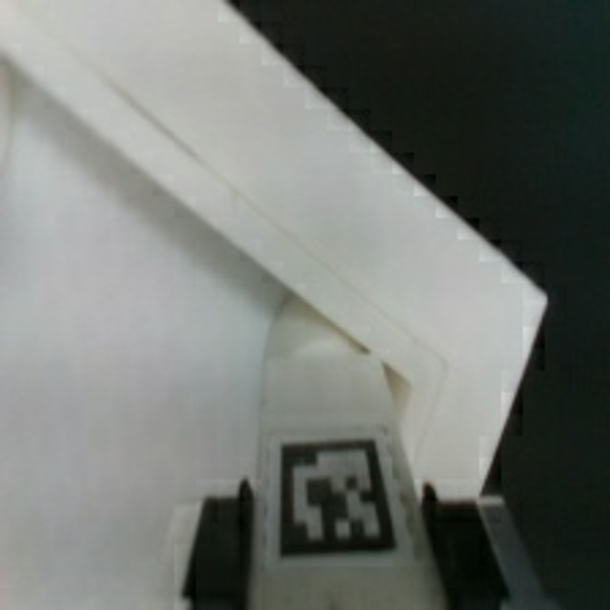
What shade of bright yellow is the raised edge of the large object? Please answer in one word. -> White
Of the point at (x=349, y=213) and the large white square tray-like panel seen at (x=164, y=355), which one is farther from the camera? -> The large white square tray-like panel seen at (x=164, y=355).
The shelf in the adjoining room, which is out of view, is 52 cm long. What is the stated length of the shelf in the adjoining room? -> The shelf is stated to be 52 cm long.
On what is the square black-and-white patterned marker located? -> On the pale gripper part
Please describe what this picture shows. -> A pale gripper part bearing a square patterned marker is positioned at the corner of a white, raised-edged object against a dark background.
